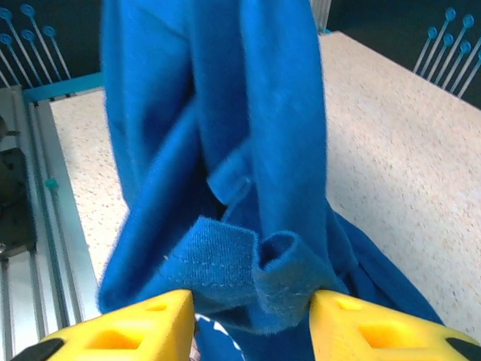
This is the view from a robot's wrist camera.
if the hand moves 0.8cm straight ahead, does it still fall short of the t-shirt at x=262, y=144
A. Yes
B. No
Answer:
A
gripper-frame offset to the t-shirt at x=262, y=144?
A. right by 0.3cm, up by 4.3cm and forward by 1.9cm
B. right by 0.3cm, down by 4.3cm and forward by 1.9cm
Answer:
A
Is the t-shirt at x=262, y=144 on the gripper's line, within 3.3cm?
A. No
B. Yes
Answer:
A
